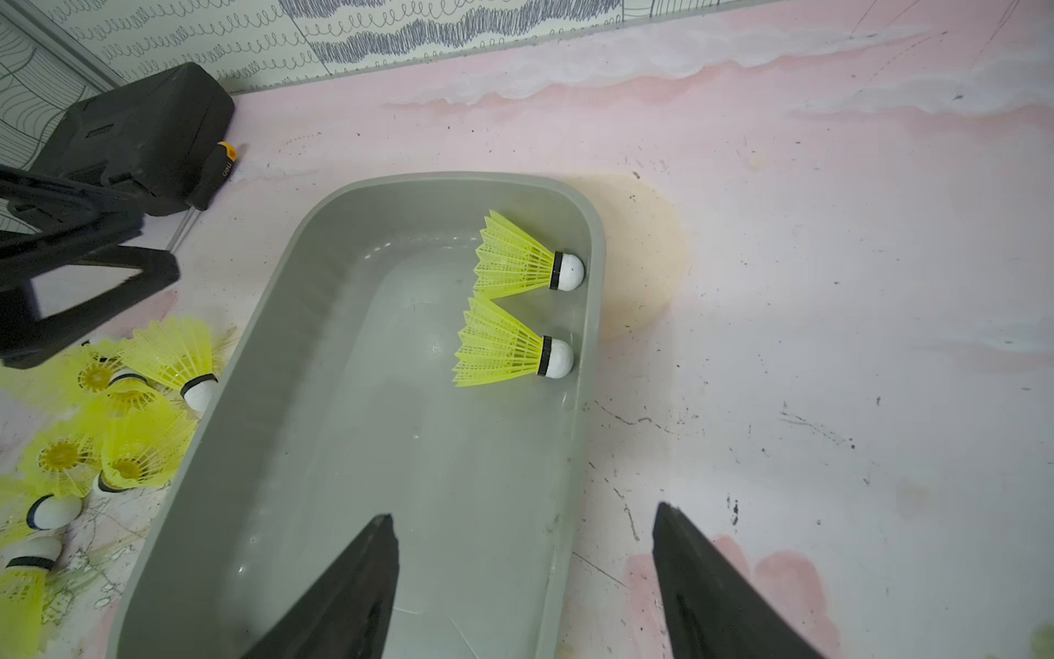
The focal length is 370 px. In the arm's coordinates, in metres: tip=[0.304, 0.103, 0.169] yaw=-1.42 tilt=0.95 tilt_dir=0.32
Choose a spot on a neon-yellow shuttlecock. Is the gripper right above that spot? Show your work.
Neon-yellow shuttlecock: pixel (148, 437)
Spot straight below the gripper: (568, 529)
Offset right in the picture ≈ -0.366 m
Offset up in the picture ≈ 0.059 m
Picture right, in the arm's axes = (cos(yaw), sin(yaw)) = (cos(-1.42), sin(-1.42)) = (0.150, -0.989)
Picture up, in the arm's axes = (-sin(yaw), cos(yaw)) = (0.989, 0.150)
Move = offset right × picture right + offset up × picture up = -0.366 × (0.150, -0.989) + 0.059 × (0.989, 0.150) = (0.003, 0.371) m
Target = tip + move = (0.304, 0.103) + (0.003, 0.371) = (0.307, 0.474) m
Length of the move = √(0.003² + 0.371²) = 0.371 m
Lined up (within 0.02 m)? 0.371 ≥ 0.02, so no
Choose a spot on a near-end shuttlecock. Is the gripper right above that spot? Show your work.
Near-end shuttlecock: pixel (517, 266)
Spot straight below the gripper: (568, 529)
Offset right in the picture ≈ -0.031 m
Offset up in the picture ≈ 0.155 m
Picture right, in the arm's axes = (cos(yaw), sin(yaw)) = (cos(-1.42), sin(-1.42)) = (0.150, -0.989)
Picture up, in the arm's axes = (-sin(yaw), cos(yaw)) = (0.989, 0.150)
Move = offset right × picture right + offset up × picture up = -0.031 × (0.150, -0.989) + 0.155 × (0.989, 0.150) = (0.149, 0.054) m
Target = tip + move = (0.304, 0.103) + (0.149, 0.054) = (0.453, 0.157) m
Length of the move = √(0.149² + 0.054²) = 0.158 m
Lined up (within 0.02 m)? 0.158 ≥ 0.02, so no
